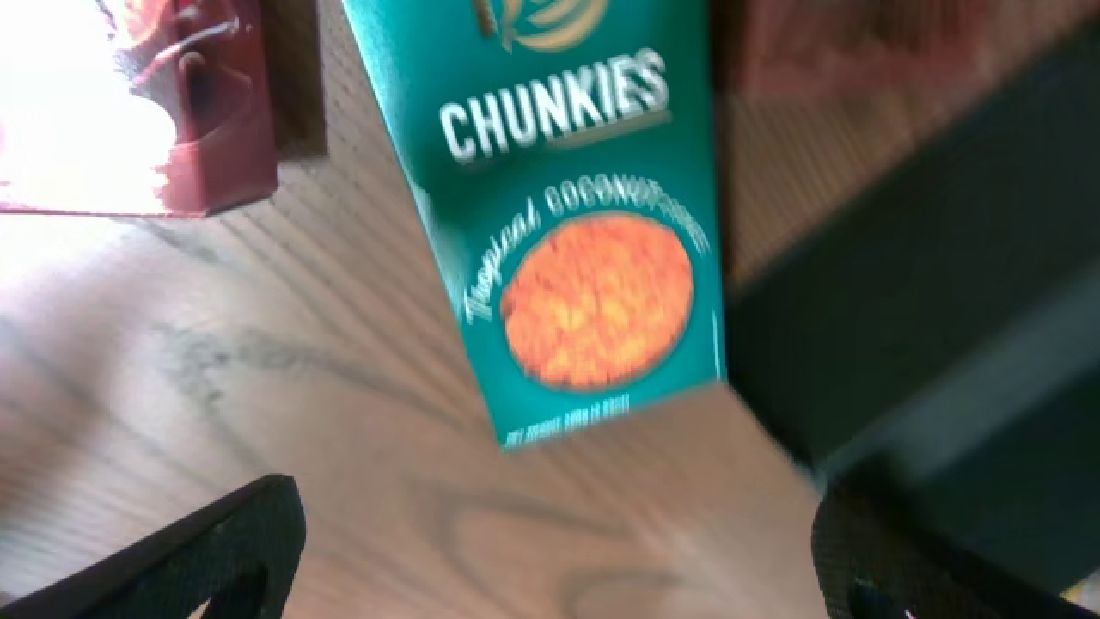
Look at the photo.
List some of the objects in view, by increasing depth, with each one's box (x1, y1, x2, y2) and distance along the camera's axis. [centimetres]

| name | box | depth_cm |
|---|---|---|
| red box | [0, 0, 277, 217] | 10.9 |
| teal cookie box | [345, 0, 725, 449] | 13.5 |
| red box | [734, 0, 990, 98] | 15.5 |
| black box | [727, 22, 1100, 593] | 15.6 |

